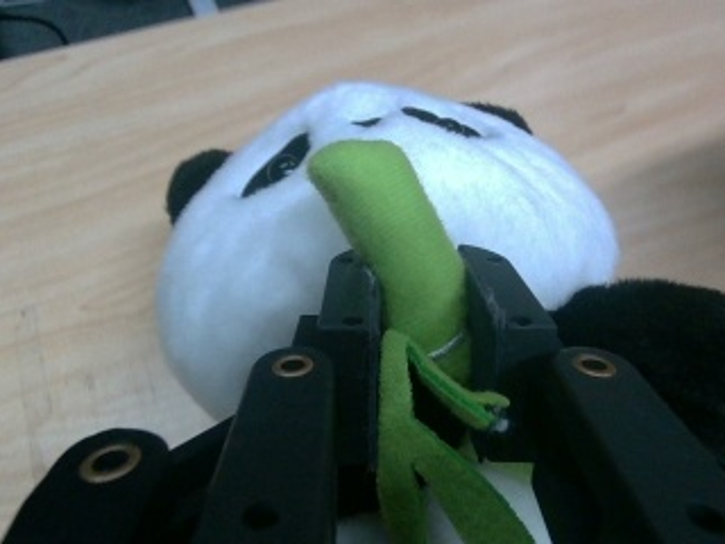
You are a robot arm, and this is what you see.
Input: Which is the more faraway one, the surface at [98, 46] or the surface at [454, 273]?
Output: surface at [98, 46]
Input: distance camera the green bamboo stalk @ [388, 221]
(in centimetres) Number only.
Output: 9.0
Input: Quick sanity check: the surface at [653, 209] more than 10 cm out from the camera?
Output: yes
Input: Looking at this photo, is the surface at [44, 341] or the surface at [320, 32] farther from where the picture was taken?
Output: surface at [320, 32]
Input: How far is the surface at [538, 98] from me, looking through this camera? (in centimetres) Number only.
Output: 29.0
